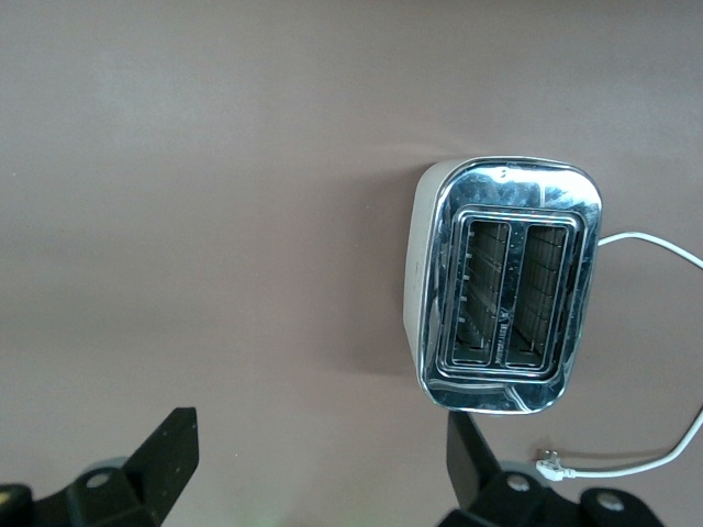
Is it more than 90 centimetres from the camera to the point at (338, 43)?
No
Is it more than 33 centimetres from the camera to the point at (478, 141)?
Yes
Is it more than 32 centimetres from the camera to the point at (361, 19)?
Yes
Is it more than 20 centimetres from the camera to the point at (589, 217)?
Yes
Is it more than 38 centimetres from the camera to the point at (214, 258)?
Yes
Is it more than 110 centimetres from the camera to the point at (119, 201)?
No
